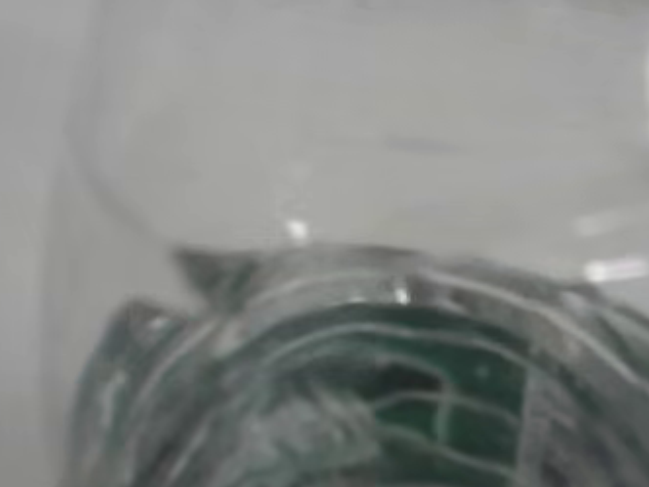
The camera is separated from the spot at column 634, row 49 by 454 mm.
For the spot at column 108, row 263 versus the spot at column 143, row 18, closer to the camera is the spot at column 108, row 263.
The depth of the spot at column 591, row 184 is 342 mm.
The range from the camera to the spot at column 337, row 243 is 296 mm.
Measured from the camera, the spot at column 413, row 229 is 307 mm away.
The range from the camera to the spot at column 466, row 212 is 319 mm.
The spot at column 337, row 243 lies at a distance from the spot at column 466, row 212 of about 50 mm.
